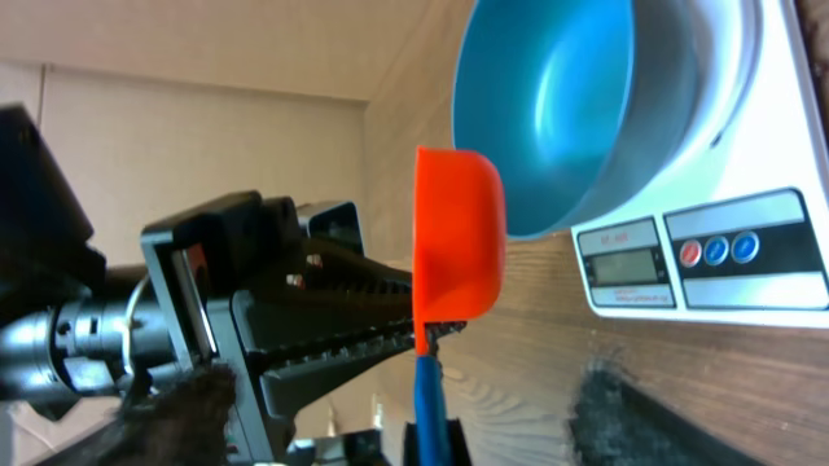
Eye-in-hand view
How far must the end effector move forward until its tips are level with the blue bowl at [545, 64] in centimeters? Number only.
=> 24.7
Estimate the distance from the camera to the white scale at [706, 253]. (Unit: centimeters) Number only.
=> 22.4
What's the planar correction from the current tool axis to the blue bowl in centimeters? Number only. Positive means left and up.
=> (-9.4, +5.6)
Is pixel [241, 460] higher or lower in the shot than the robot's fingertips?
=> lower
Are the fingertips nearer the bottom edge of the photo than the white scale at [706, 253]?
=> yes
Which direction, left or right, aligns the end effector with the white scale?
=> right
